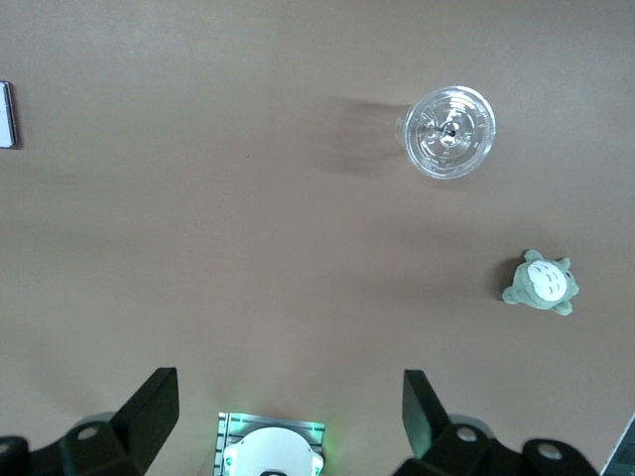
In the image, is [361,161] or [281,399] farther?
[281,399]

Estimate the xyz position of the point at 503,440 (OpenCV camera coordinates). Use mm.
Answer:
(355, 389, 735)

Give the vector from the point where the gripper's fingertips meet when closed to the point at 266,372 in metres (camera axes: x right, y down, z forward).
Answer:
(-0.083, 0.173, 0.509)

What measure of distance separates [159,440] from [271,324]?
0.51m

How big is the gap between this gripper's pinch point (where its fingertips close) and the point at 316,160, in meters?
0.43

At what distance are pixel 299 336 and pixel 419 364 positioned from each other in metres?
0.22

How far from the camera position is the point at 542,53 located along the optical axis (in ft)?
1.71

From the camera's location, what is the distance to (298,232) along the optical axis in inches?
23.31

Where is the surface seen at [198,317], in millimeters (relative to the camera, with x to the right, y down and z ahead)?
(-201, 130, 635)

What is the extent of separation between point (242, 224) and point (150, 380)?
46.0 cm

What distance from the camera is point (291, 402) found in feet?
2.28

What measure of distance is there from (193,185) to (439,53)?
15.41 inches

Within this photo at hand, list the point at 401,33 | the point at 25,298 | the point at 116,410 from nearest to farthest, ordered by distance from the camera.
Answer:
the point at 401,33
the point at 25,298
the point at 116,410

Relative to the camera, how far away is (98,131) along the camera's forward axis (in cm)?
53.7

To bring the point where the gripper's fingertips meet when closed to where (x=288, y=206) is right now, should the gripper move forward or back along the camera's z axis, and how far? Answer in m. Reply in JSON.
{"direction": "forward", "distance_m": 0.415}

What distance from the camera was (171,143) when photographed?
545 mm

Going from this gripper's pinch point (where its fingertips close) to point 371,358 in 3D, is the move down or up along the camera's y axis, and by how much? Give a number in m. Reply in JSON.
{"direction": "down", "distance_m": 0.148}

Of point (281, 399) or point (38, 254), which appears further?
point (281, 399)

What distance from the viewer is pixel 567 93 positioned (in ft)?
1.77

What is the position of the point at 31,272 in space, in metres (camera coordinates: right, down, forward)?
(-0.457, 0.052, 0.602)

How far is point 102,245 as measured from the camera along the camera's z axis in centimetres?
59.1

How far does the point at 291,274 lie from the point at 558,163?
1.439ft

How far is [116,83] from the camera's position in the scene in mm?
518

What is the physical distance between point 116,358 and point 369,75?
61.4 cm

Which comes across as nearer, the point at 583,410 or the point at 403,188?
the point at 403,188

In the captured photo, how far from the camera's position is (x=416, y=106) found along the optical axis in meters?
0.41

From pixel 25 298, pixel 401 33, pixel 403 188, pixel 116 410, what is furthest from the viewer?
pixel 116 410
